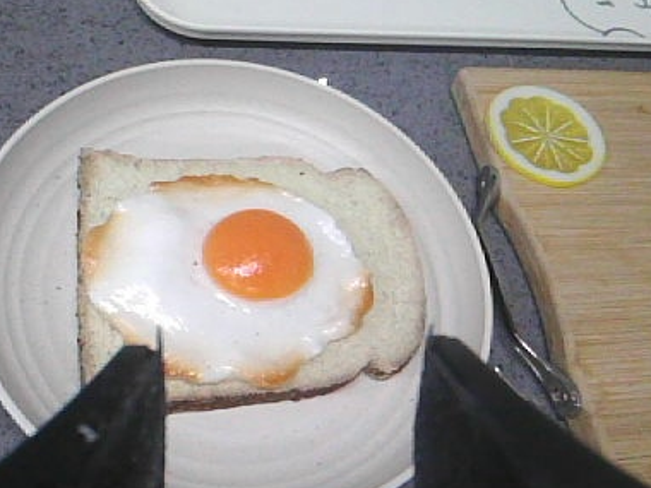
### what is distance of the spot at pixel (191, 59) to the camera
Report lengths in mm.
400mm

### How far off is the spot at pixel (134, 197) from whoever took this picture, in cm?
31.8cm

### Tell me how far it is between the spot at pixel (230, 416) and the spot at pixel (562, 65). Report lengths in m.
0.284m

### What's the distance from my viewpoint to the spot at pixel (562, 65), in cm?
47.2cm

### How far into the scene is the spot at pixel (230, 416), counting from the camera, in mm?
308mm

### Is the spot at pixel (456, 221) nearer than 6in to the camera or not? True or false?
False

